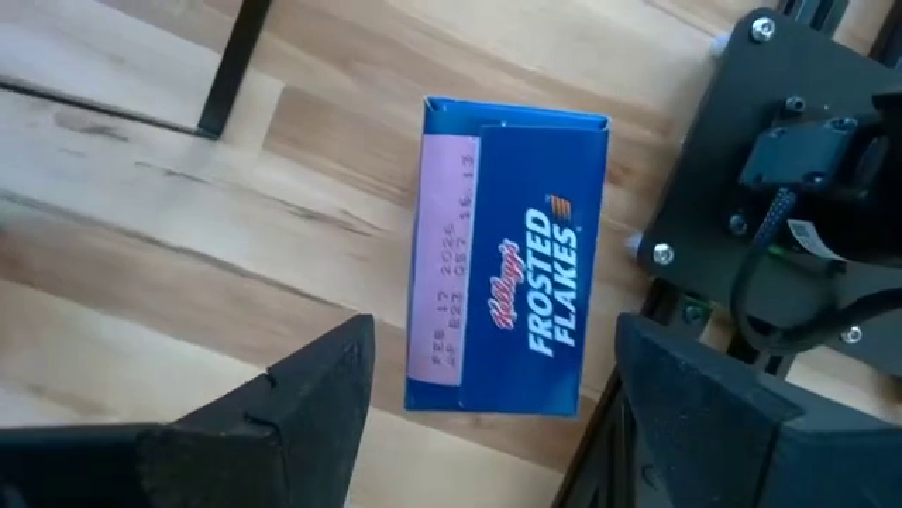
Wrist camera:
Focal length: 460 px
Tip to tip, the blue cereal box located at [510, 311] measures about 0.066 m.
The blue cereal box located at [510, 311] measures 0.038 m across.
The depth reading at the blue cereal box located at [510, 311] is 0.099 m.
